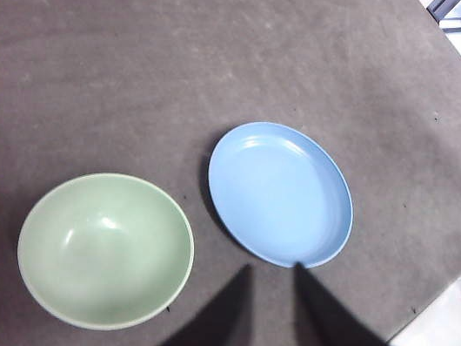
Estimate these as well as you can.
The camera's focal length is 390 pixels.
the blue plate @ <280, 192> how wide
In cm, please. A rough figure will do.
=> 20
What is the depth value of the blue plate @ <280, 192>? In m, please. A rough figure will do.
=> 0.51
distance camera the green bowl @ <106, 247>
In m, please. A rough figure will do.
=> 0.38
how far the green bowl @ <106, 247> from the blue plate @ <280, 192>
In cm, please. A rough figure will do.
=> 22
